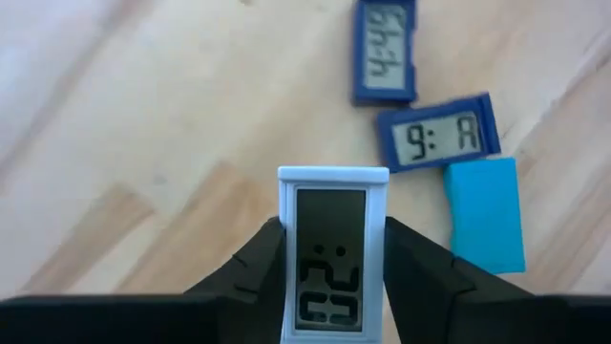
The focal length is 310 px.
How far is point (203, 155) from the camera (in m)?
0.182
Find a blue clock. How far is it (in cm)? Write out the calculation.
Position in the image: (433, 137)
Edge pixels: (381, 144), (494, 124)
Size in pixels = √((494 − 381)² + (144 − 124)²) = 115 px
Physical size ≈ 6.1 cm
Depth = focal length × physical size ÷ size in pixels = 310 × 6.1 ÷ 115 = 16.4 cm
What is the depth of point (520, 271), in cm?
16.4
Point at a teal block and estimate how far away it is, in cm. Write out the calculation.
Position in the image: (480, 182)
Edge pixels: (452, 220), (520, 214)
Size in pixels = √((520 − 452)² + (220 − 214)²) = 68 px
Physical size ≈ 3.6 cm
Depth = focal length × physical size ÷ size in pixels = 310 × 3.6 ÷ 68 = 16.4 cm
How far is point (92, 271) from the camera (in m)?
0.183
